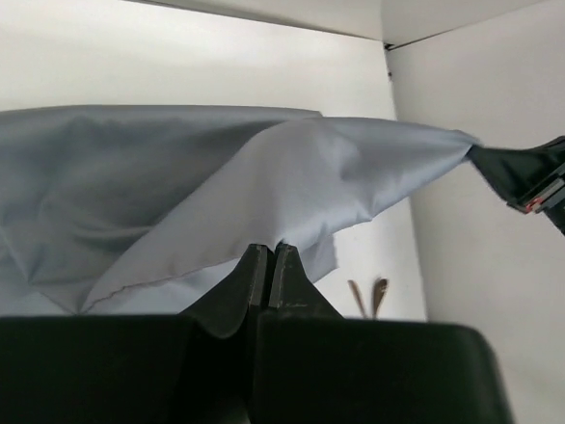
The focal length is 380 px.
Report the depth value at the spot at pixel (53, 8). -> about 338 mm
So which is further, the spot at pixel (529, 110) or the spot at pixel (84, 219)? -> the spot at pixel (529, 110)
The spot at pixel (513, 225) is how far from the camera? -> about 787 mm
